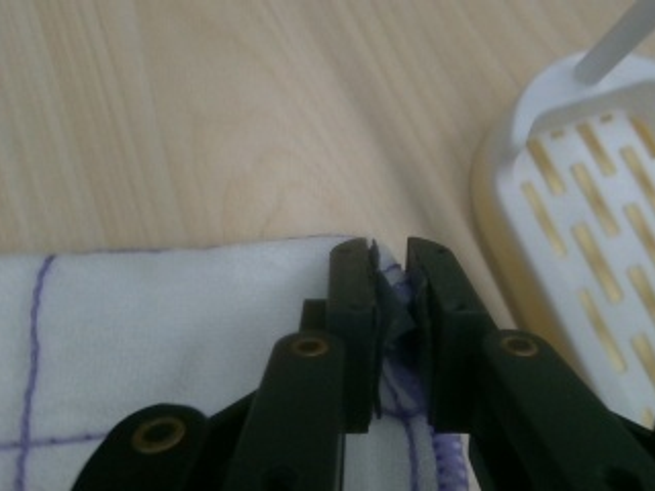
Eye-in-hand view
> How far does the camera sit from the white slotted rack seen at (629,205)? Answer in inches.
4.7 inches
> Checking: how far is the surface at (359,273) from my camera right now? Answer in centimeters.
8.3 centimeters
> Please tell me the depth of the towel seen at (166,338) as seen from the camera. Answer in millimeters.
111 millimeters
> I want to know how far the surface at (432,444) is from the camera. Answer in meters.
0.084 meters
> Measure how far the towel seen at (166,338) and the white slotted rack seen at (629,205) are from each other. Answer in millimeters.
128 millimeters
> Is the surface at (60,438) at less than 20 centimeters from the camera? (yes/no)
Yes
